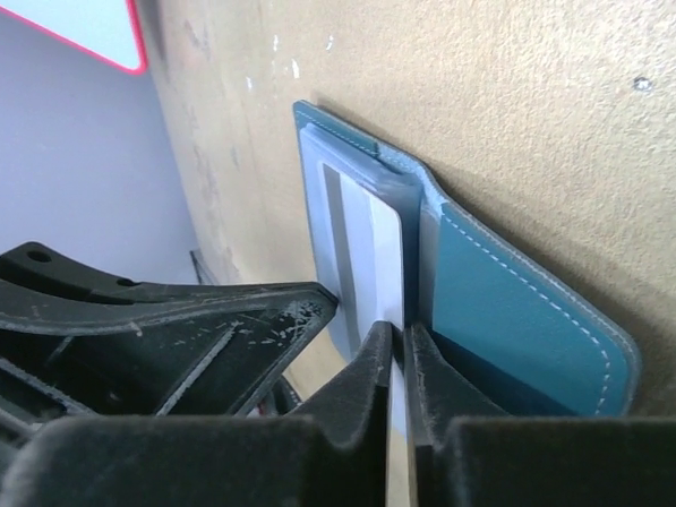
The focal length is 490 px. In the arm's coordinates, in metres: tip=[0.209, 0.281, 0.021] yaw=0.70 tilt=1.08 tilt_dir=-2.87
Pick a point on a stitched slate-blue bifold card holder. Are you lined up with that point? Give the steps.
Stitched slate-blue bifold card holder: at (413, 263)
Spot straight below the gripper: (435, 317)
Offset right in the image ≈ 0.006 m (measured parallel to the ground, though from here the point appears left of the landing spot)
Offset up in the image ≈ 0.025 m
Image right, in the arm's axes = (cos(yaw), sin(yaw)) = (cos(0.70), sin(0.70)) = (0.765, 0.644)
Image up, in the arm's axes = (-sin(yaw), cos(yaw)) = (-0.644, 0.765)
Move = offset right * image right + offset up * image up = 0.006 * (0.765, 0.644) + 0.025 * (-0.644, 0.765) = (-0.012, 0.023) m
Goal = tip + move = (0.209, 0.281) + (-0.012, 0.023) = (0.197, 0.304) m
Distance to move = sqrt((-0.012)^2 + 0.023^2) = 0.026 m
Lined up (within 0.02 m)? 0.026 >= 0.02, so no
